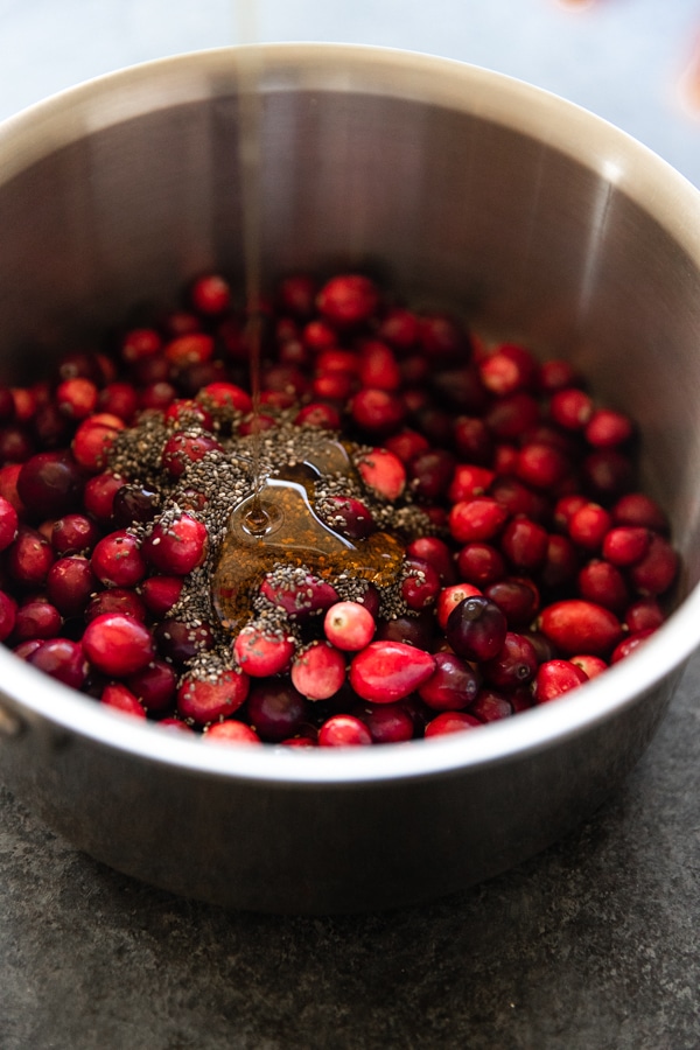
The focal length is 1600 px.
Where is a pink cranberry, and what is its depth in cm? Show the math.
Location: (390, 671)
Edge pixels: (350, 679), (434, 662)
Apparent size = sqrt((434 - 350)^2 + (679 - 662)^2) = 86 px
True size ≈ 2.1 cm
Depth = focal length * true size / apparent size = 1600 * 2.1 / 86 = 39.1 cm
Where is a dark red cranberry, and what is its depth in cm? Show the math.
Location: (476, 629)
Edge pixels: (476, 596), (477, 659)
Apparent size = sqrt((477 - 476)^2 + (659 - 596)^2) = 63 px
True size ≈ 1.5 cm
Depth = focal length * true size / apparent size = 1600 * 1.5 / 63 = 38.1 cm
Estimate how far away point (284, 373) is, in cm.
47.5
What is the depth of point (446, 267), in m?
0.491
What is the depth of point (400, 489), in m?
0.444
